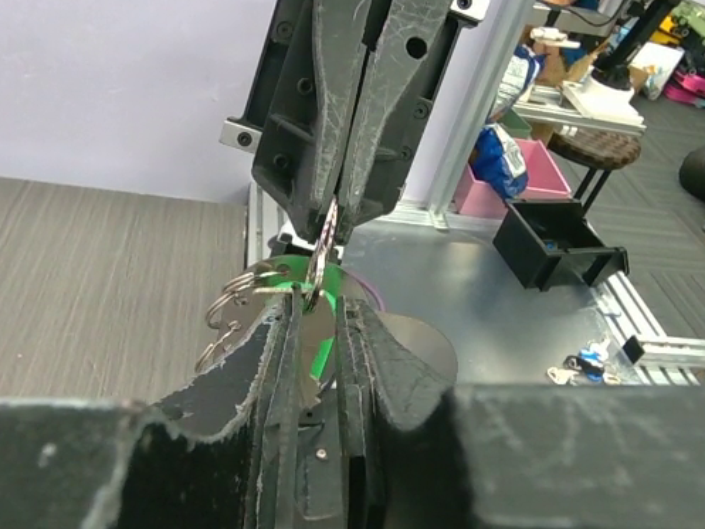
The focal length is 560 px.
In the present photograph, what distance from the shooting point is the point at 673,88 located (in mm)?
4296

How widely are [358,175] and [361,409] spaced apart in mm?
86

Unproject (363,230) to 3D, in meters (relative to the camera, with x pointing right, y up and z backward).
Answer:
(0.016, 0.050, -0.821)

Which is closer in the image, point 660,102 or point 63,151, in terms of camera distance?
point 63,151

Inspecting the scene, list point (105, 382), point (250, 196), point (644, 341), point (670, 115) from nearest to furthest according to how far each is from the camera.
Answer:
1. point (105, 382)
2. point (644, 341)
3. point (250, 196)
4. point (670, 115)

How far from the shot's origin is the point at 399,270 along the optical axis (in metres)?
0.78

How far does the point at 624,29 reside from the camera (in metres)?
1.26

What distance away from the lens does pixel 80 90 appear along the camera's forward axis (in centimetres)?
70.2

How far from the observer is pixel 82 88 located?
27.60 inches

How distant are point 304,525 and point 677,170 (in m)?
3.56

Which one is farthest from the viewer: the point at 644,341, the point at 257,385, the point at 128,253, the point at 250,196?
the point at 250,196

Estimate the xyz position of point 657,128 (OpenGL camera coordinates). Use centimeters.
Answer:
(208.5, 93.2, -381.3)

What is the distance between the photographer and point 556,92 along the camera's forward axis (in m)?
1.37

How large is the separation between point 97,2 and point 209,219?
0.30 meters

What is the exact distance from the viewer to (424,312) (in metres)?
0.72

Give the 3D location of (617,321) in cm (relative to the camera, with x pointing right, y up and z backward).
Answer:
(37.6, -8.0, -80.3)

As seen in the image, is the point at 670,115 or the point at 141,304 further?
the point at 670,115

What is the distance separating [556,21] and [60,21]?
0.69 m

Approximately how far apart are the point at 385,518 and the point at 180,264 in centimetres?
66.2

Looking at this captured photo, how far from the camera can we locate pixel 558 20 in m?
0.83

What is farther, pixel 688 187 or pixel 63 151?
pixel 688 187

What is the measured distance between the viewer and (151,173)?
2.610 feet

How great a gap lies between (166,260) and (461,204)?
1.542 ft
